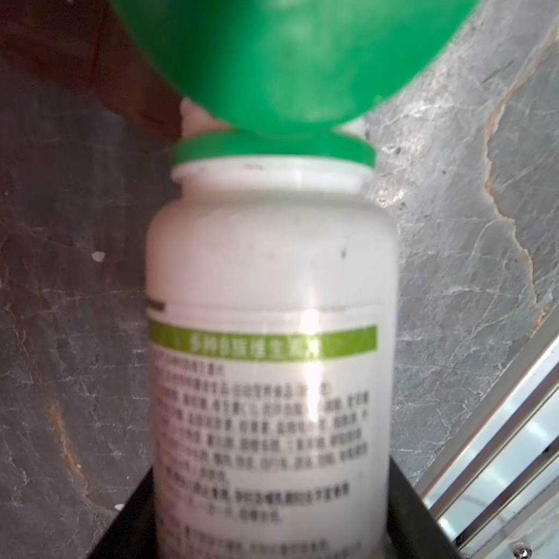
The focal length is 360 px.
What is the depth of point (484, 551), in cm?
22.6
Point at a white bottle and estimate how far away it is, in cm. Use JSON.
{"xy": [273, 246], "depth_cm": 5.4}
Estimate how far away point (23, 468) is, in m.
0.192
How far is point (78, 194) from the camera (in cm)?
12.3
